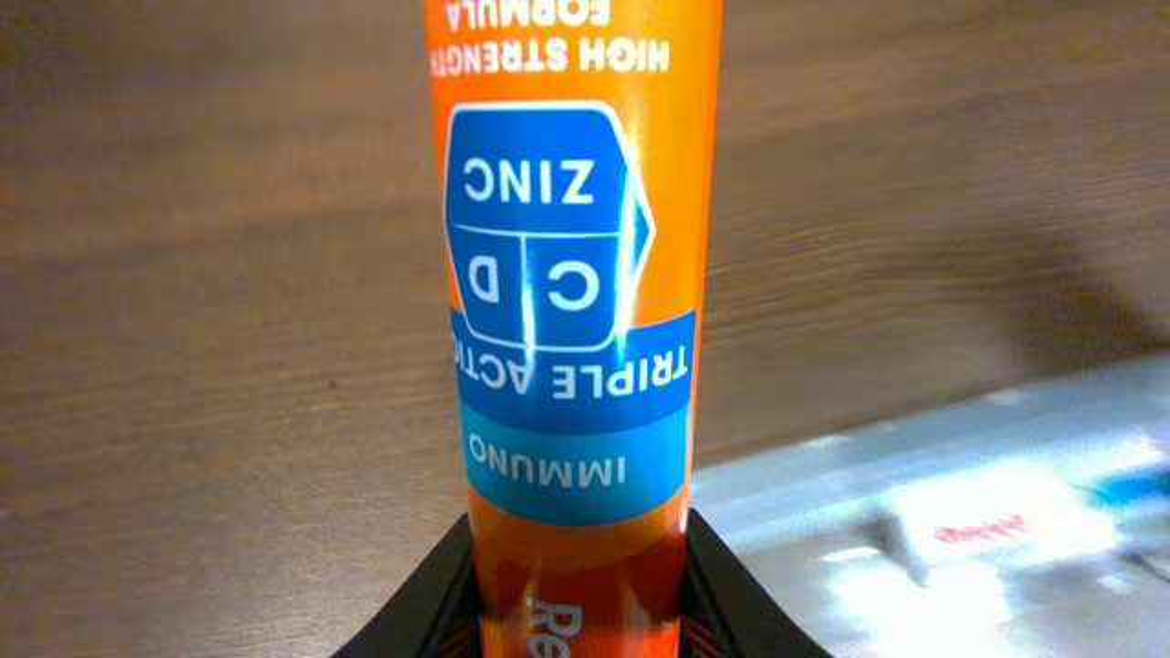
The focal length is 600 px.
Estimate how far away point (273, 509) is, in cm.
29.8
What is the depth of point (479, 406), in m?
0.069
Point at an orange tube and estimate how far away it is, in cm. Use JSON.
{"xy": [574, 81], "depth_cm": 5.5}
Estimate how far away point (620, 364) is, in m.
0.064
